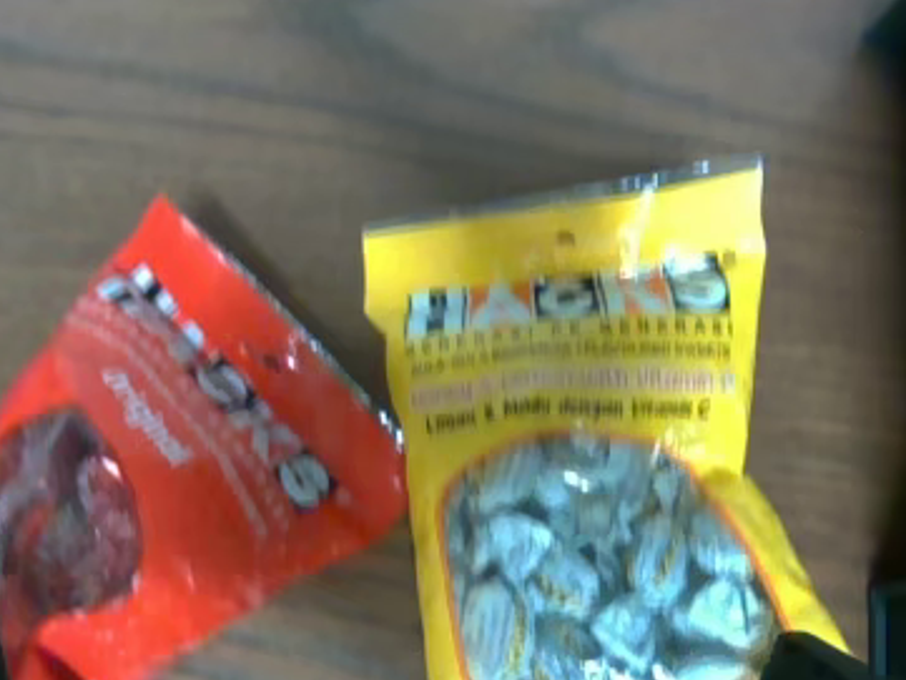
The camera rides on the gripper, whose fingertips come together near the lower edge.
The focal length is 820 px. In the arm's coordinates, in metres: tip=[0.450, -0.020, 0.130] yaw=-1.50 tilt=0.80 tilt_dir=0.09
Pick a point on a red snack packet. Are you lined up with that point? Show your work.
Red snack packet: at (176, 472)
Where the gripper would land if lowered vertically: (380, 677)
Error right in the image ~ -0.051 m
Error up in the image ~ 0.048 m
Image right, in the arm's axes = (cos(yaw), sin(yaw)) = (cos(-1.50), sin(-1.50)) = (0.071, -0.997)
Image up, in the arm's axes = (-sin(yaw), cos(yaw)) = (0.997, 0.071)
Move = error right * image right + error up * image up = -0.051 * (0.071, -0.997) + 0.048 * (0.997, 0.071) = (0.044, 0.054) m
Goal = tip + move = (0.450, -0.020) + (0.044, 0.054) = (0.494, 0.034) m
Distance to move = sqrt(0.044**2 + 0.054**2) = 0.070 m
Lined up (within 0.02 m)? 0.070 >= 0.02, so no
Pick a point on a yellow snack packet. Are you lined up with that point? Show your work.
Yellow snack packet: at (560, 304)
Where the gripper would land if lowered vertically: (380, 677)
Error right in the image ~ 0.049 m
Error up in the image ~ 0.097 m
Image right, in the arm's axes = (cos(yaw), sin(yaw)) = (cos(-1.50), sin(-1.50)) = (0.071, -0.997)
Image up, in the arm's axes = (-sin(yaw), cos(yaw)) = (0.997, 0.071)
Move = error right * image right + error up * image up = 0.049 * (0.071, -0.997) + 0.097 * (0.997, 0.071) = (0.100, -0.042) m
Goal = tip + move = (0.450, -0.020) + (0.100, -0.042) = (0.550, -0.062) m
Distance to move = sqrt(0.100**2 + (-0.042)**2) = 0.108 m
Lined up (within 0.02 m)? 0.108 >= 0.02, so no
